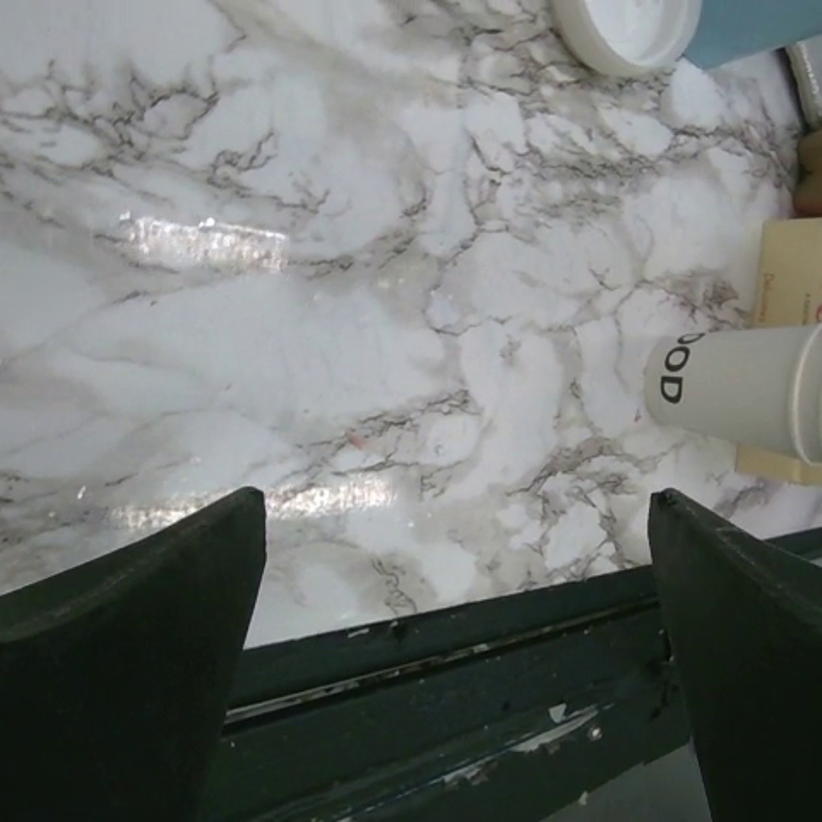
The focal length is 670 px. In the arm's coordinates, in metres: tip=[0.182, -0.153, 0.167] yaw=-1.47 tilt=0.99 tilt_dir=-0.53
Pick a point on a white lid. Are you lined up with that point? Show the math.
White lid: at (627, 38)
Spot straight below the gripper: (203, 428)
Offset right in the picture ~ 0.230 m
Offset up in the picture ~ 0.200 m
Picture right, in the arm's axes = (cos(yaw), sin(yaw)) = (cos(-1.47), sin(-1.47)) = (0.101, -0.995)
Picture up, in the arm's axes = (-sin(yaw), cos(yaw)) = (0.995, 0.101)
Move = offset right * picture right + offset up * picture up = 0.230 * (0.101, -0.995) + 0.200 * (0.995, 0.101) = (0.222, -0.209) m
Target = tip + move = (0.182, -0.153) + (0.222, -0.209) = (0.404, -0.362) m
Length of the move = sqrt(0.222**2 + (-0.209)**2) = 0.305 m
Lined up (within 0.02 m)? 0.305 >= 0.02, so no
